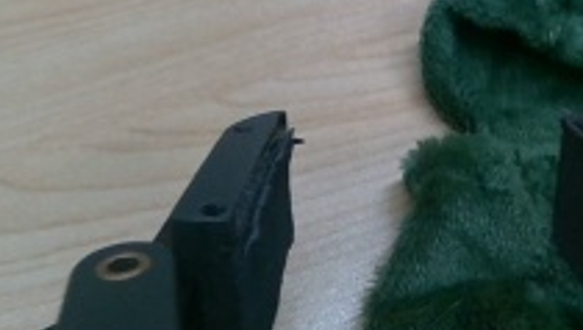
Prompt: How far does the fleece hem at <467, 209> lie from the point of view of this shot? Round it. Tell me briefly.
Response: About 12 cm.

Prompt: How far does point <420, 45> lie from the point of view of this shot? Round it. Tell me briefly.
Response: About 16 cm.

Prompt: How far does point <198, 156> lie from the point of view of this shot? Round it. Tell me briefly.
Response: About 15 cm.

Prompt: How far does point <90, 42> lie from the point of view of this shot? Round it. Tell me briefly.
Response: About 16 cm.

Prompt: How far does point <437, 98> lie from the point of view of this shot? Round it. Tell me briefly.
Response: About 15 cm.

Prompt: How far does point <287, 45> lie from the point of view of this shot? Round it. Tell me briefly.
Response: About 16 cm.

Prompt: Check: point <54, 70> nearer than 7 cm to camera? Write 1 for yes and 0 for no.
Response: 0

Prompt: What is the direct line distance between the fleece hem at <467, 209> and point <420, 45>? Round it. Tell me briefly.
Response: Around 6 cm, point to point.

